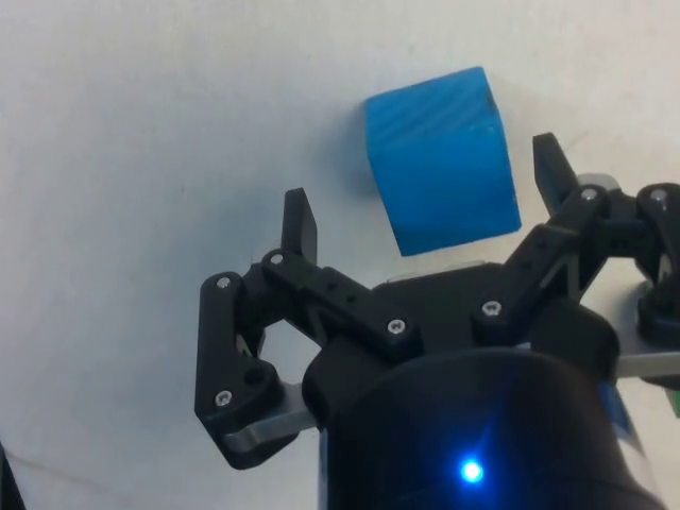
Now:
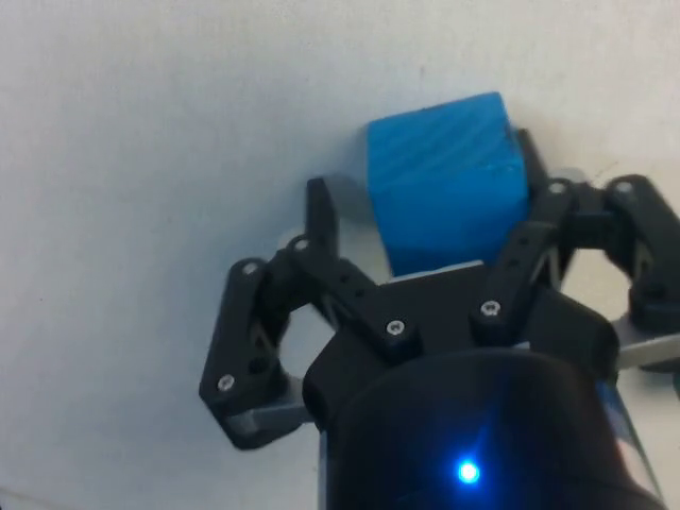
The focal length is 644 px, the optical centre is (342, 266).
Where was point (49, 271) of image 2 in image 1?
[68, 244]
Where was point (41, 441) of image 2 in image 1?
[56, 413]
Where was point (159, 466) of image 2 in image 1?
[169, 436]
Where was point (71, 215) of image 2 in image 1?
[90, 189]
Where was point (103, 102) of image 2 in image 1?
[122, 82]
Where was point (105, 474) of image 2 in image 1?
[117, 445]
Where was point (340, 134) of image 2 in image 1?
[338, 109]
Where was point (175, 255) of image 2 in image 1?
[186, 227]
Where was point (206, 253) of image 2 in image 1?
[215, 224]
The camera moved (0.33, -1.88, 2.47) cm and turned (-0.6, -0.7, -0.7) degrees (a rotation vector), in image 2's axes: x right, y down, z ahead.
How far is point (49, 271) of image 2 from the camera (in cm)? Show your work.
Same point in image 1: (68, 244)
Lens distortion: small
With the camera's turn undone = (68, 244) rotated by (0.6, 0.7, 0.7) degrees = (77, 234)
Parallax in y = 234 - 271 = -37 px
Pixels from centre = 234 - 266 = -32 px
Depth = (focal length · move down - pixels from centre · move ahead) / parallax = (644 · (-1.88) - (-32) · 2.47) / (-37) = (-1210.72 - (-79.04)) / (-37) = -1131.68 / (-37) = 30.6 cm
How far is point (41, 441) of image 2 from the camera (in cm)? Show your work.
Same point in image 1: (56, 413)
Lens distortion: small
With the camera's turn undone = (56, 413) rotated by (0.6, 0.7, 0.7) degrees = (64, 402)
Parallax in y = 402 - 441 = -39 px
Pixels from centre = 402 - 266 = 136 px
Depth = (focal length · move down - pixels from centre · move ahead) / parallax = (644 · (-1.88) - 136 · 2.47) / (-39) = (-1210.72 - 335.92) / (-39) = -1546.64 / (-39) = 39.7 cm
